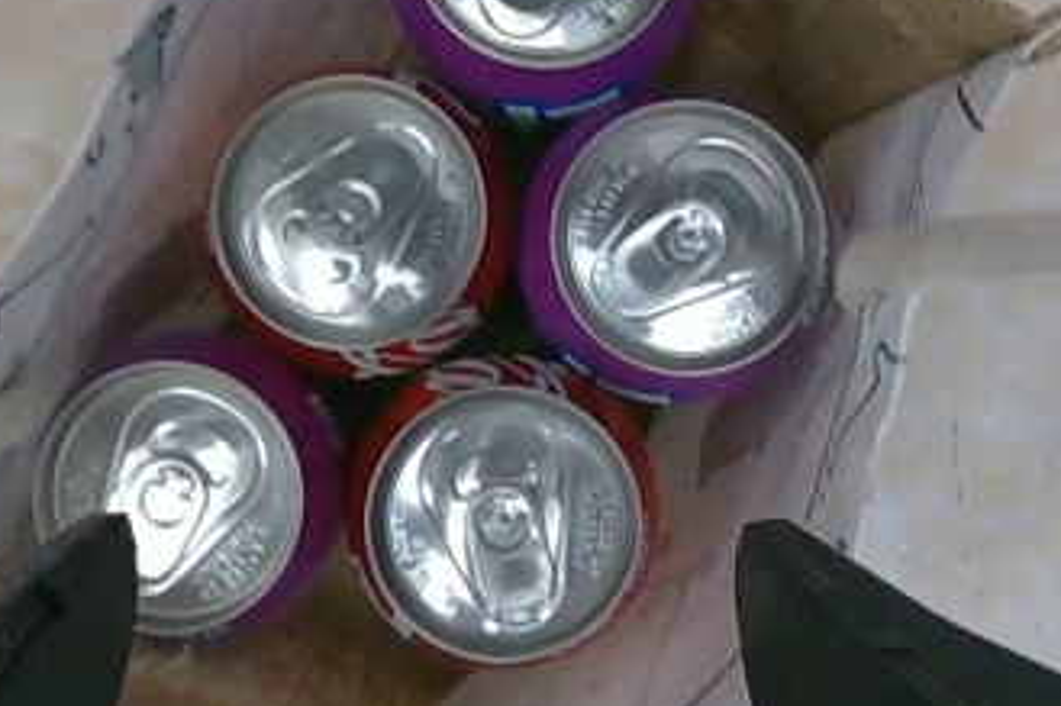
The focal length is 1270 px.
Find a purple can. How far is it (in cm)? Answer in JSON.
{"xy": [191, 436], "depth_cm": 25.2}
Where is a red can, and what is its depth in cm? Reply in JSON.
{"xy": [501, 498], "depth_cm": 24.6}
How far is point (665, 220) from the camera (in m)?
0.248
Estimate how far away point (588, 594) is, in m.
0.245
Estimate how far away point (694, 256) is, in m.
0.249
